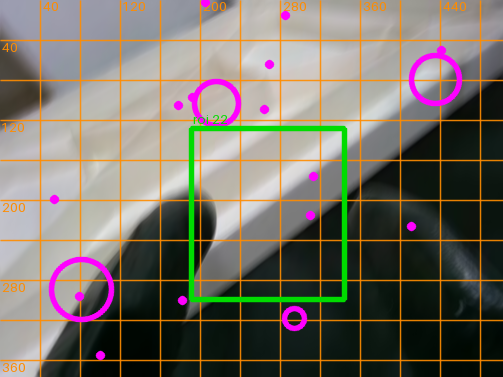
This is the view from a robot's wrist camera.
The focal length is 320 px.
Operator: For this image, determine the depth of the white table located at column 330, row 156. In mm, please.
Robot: The camera is 147 mm from the white table located at column 330, row 156.
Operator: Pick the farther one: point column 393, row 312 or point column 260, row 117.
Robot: Looks like point column 260, row 117.
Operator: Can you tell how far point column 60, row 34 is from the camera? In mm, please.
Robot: Looks like 440 mm.
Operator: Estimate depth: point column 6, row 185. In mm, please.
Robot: Close to 262 mm.
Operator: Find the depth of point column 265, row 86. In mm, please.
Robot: The camera is 225 mm from point column 265, row 86.
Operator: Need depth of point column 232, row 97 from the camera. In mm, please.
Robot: Maybe 222 mm.
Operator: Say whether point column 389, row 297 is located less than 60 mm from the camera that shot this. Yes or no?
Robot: No.
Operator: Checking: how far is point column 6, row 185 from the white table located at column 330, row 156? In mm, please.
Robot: It's about 265 mm.
